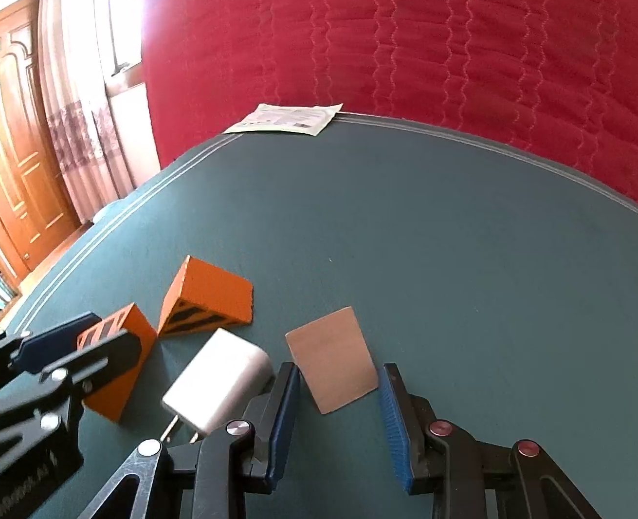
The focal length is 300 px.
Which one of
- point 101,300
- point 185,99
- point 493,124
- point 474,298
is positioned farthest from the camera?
point 185,99

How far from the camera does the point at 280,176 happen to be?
27.1 cm

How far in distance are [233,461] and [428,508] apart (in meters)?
0.079

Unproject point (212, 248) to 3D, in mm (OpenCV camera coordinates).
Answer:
(-75, -9, 204)

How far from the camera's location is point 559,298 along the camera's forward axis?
0.145 metres

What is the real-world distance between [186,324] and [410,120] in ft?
1.278

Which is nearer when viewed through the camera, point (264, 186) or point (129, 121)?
point (264, 186)

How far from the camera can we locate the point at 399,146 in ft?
1.006

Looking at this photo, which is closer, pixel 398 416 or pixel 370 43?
pixel 398 416

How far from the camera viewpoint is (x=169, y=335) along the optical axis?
14.9 centimetres

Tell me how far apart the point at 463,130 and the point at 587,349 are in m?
0.335

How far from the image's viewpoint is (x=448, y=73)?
1.046 feet

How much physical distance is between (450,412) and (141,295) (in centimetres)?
19.5

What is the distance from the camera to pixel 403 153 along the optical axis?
292mm

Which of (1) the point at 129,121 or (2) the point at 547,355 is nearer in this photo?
(2) the point at 547,355

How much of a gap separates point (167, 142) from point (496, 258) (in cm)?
78.0

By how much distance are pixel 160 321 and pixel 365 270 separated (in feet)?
0.409

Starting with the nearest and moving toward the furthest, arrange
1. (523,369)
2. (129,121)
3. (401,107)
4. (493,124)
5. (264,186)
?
(523,369) < (264,186) < (493,124) < (401,107) < (129,121)

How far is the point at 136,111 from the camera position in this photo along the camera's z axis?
124.7 cm

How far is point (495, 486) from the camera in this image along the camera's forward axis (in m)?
0.054

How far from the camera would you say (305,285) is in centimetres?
17.1

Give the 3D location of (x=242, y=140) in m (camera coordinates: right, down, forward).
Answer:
(-0.099, -0.154, 0.358)

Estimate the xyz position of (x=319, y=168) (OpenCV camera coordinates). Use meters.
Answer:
(0.000, -0.086, 0.276)
